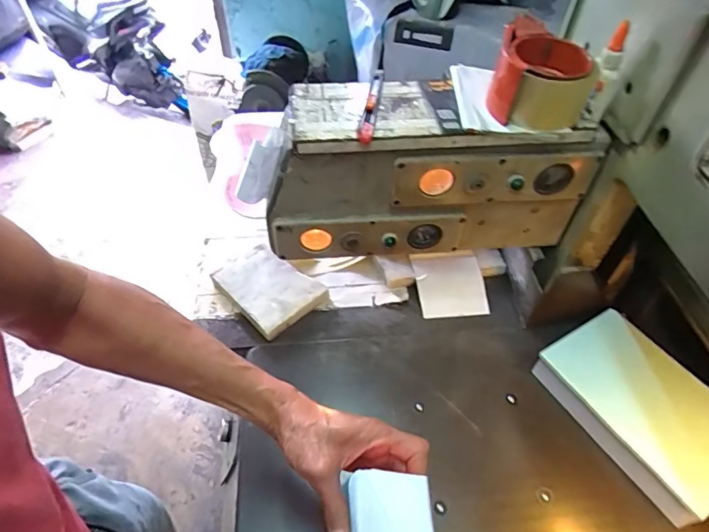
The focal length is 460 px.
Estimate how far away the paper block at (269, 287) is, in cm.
67.7
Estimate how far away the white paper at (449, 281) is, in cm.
68.8
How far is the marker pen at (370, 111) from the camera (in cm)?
48.3
